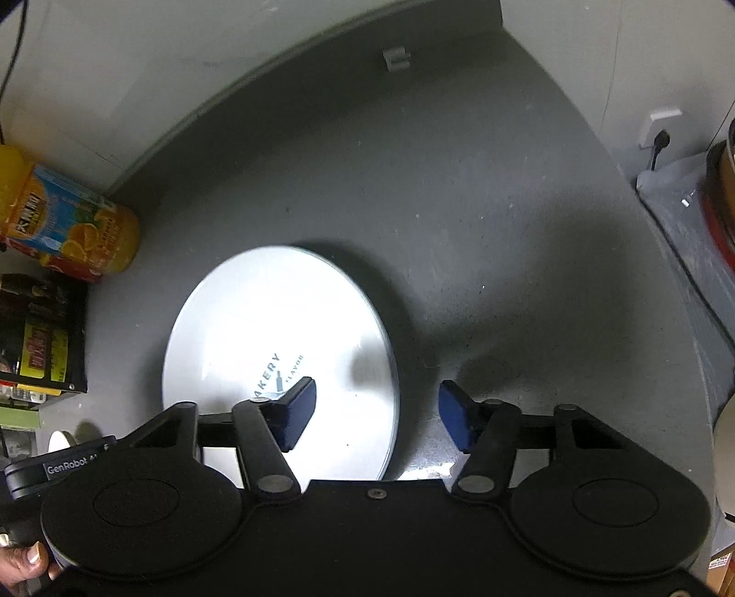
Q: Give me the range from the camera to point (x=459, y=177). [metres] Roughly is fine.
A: roughly 0.20 meters
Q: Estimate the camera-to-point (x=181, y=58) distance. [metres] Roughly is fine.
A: roughly 0.20 meters
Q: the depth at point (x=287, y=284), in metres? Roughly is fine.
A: roughly 0.19 meters
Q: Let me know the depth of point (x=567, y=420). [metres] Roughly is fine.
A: roughly 0.08 meters
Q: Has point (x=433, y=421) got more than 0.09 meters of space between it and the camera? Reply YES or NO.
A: YES
